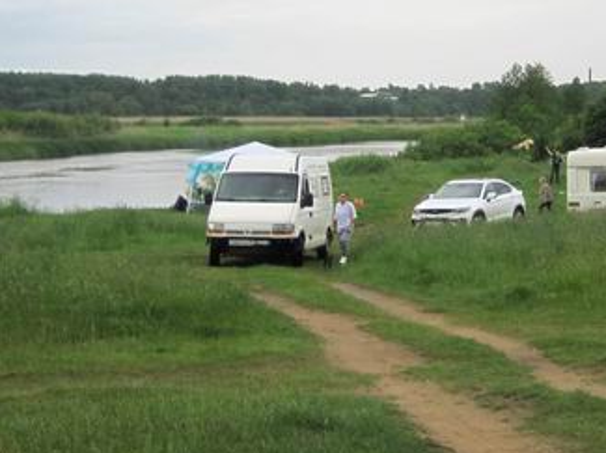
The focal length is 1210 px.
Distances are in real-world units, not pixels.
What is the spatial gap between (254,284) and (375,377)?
9535 mm

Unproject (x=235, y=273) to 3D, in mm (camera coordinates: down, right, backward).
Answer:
(866, -1235, -23505)

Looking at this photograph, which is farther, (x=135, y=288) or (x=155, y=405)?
(x=135, y=288)

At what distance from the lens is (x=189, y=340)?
15072 millimetres

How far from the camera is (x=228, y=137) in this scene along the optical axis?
80.3 metres

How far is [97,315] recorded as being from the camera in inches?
610

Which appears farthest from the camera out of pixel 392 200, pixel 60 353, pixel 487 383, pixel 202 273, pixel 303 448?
pixel 392 200

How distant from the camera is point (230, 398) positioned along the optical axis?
10.2m

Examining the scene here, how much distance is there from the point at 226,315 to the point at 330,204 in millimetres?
11949

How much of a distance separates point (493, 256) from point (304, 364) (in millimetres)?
7858

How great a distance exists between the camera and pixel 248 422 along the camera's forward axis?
857 centimetres

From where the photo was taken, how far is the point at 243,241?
25000 millimetres

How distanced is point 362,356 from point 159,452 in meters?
6.42

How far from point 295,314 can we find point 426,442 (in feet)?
29.5

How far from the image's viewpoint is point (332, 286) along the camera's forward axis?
21352 mm

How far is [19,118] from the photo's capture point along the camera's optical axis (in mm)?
82499

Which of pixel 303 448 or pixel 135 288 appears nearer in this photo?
pixel 303 448

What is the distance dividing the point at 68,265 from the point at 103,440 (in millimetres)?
11108

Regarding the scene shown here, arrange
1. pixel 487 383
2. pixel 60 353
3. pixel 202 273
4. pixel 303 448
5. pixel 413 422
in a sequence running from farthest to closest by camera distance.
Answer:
pixel 202 273, pixel 60 353, pixel 487 383, pixel 413 422, pixel 303 448

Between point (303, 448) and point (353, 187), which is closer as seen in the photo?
point (303, 448)

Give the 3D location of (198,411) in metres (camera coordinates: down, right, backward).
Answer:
(1.35, -0.75, -9.26)

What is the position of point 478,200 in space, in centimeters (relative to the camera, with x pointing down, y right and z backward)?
(-69, 476, -3280)

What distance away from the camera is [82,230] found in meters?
31.0
